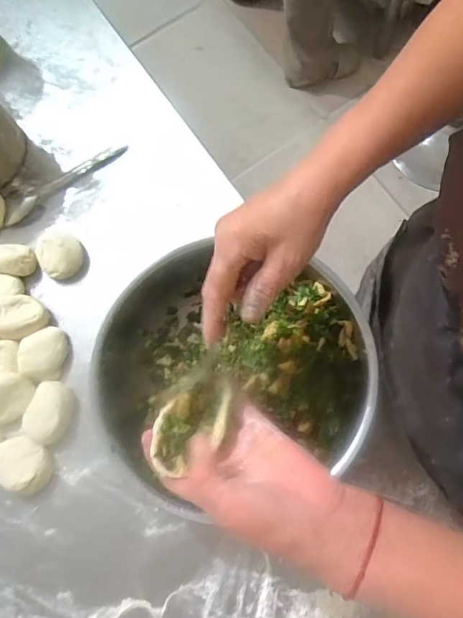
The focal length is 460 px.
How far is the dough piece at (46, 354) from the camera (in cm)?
48.5
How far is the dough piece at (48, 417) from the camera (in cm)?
46.7
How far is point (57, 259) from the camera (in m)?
0.492
